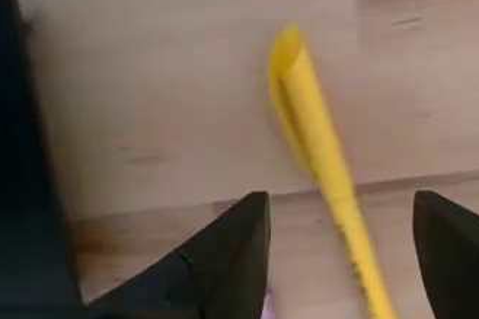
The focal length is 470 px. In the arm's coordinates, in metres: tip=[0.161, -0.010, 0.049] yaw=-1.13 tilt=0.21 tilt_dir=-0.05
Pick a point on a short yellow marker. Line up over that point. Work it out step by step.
Short yellow marker: pixel (321, 159)
Going straight down, the gripper lands at: (313, 159)
Offset right in the image ~ 0.003 m
Offset up in the image ~ 0.000 m
Image right, in the arm's axes = (cos(yaw), sin(yaw)) = (cos(-1.13), sin(-1.13)) = (0.427, -0.904)
Image up, in the arm's axes = (-sin(yaw), cos(yaw)) = (0.904, 0.427)
Move = offset right * image right + offset up * image up = 0.003 * (0.427, -0.904) + 0.000 * (0.904, 0.427) = (0.001, -0.003) m
Target = tip + move = (0.161, -0.010) + (0.001, -0.003) = (0.162, -0.013) m
Distance to move = sqrt(0.001**2 + (-0.003)**2) = 0.003 m
Already lined up (within 0.02 m)? 0.003 < 0.02, so yes
